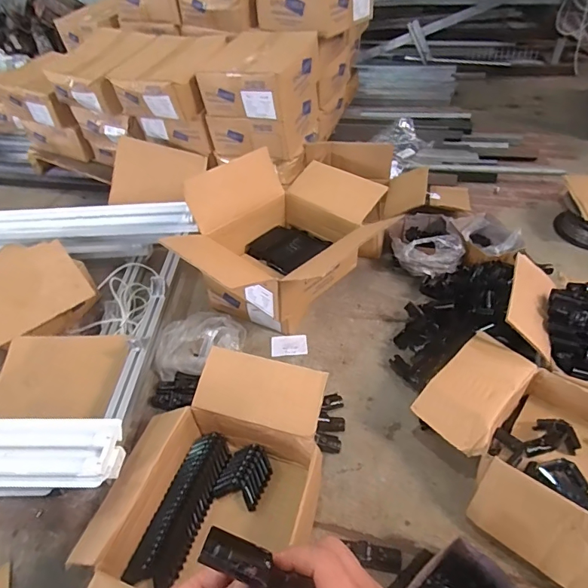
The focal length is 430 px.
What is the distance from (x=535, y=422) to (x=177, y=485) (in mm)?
751

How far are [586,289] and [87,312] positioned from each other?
131.0 centimetres

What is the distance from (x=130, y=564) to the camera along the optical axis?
2.563 ft

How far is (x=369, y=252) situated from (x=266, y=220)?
0.359m

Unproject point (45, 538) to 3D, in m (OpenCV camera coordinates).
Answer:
(-0.482, 0.475, 0.833)

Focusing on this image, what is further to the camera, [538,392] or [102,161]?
[102,161]

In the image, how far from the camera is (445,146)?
5.993ft

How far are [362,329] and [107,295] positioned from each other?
781mm

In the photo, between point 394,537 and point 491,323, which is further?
point 491,323

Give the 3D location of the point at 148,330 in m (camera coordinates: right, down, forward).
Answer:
(-0.350, 0.088, 1.028)

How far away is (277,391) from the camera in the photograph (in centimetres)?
84.2

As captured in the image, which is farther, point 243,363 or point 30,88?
point 30,88

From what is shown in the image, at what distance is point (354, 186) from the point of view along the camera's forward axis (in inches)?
45.98

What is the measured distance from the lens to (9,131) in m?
2.097

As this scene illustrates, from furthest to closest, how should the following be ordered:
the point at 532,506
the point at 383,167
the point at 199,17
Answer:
the point at 199,17 > the point at 383,167 > the point at 532,506

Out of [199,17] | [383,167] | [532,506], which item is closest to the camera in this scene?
[532,506]

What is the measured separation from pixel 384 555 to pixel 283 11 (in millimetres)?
1660

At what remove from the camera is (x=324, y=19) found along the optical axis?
1.416m

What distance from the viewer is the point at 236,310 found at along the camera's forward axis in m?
1.198

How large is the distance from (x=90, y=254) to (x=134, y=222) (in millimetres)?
192

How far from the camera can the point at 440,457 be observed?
910mm

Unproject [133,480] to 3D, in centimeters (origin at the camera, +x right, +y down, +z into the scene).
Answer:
(-30.2, 35.1, 80.7)

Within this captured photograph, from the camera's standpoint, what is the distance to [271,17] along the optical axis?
154.1 cm
